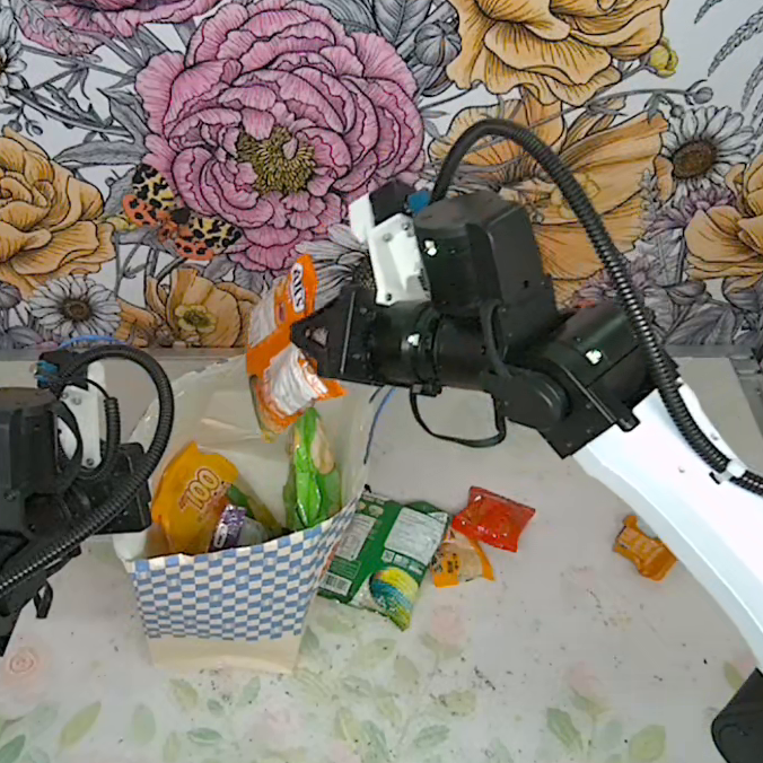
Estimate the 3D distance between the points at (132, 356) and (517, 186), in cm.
64.6
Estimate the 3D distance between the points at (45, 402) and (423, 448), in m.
0.648
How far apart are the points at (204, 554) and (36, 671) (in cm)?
35.2
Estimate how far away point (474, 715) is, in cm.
90.1
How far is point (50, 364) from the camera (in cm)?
64.0
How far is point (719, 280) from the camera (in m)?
1.192
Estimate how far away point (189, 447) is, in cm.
97.6
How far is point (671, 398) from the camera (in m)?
0.465
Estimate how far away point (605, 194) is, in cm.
107.6
